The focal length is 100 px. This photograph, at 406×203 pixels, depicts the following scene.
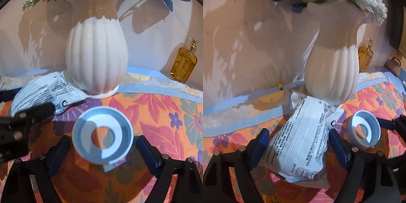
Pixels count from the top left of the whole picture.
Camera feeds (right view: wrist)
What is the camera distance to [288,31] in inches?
5.89

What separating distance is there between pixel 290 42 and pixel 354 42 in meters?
0.13

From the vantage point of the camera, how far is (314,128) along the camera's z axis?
9.1 centimetres

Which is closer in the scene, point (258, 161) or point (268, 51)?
point (258, 161)

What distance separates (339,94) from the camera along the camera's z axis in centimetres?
13.1

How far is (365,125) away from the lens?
0.476ft

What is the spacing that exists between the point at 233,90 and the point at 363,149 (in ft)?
0.93

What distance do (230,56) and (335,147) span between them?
22.4 cm

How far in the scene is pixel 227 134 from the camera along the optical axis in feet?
0.38

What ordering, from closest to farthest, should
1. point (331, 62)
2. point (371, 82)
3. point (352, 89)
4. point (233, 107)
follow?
point (331, 62) → point (352, 89) → point (233, 107) → point (371, 82)

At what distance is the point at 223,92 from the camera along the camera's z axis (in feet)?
0.55

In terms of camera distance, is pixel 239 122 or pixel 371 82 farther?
pixel 371 82

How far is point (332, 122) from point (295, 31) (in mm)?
181

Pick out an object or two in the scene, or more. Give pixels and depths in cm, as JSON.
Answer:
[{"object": "white ribbed ceramic vase", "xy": [332, 73], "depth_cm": 11.3}, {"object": "white printed packet", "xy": [302, 140], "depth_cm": 7.9}]

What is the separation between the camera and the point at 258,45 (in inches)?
5.70

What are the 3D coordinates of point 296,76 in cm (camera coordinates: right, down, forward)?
(-2.0, -6.4, 24.0)

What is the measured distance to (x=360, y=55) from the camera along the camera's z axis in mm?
260

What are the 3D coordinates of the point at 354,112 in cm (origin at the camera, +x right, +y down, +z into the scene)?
(9.6, 2.0, 16.5)
